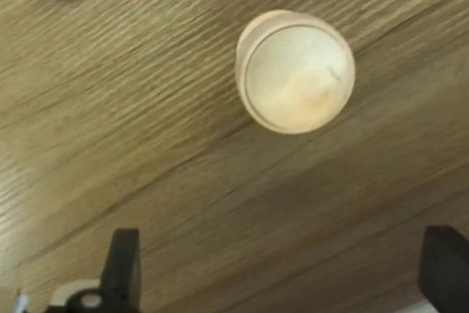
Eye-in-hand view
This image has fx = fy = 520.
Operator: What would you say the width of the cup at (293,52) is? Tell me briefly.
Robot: The real-world width of the cup at (293,52) is close to 5.0cm.
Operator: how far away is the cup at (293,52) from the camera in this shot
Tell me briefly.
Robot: From where the picture was taken, the cup at (293,52) is about 21.4cm away.
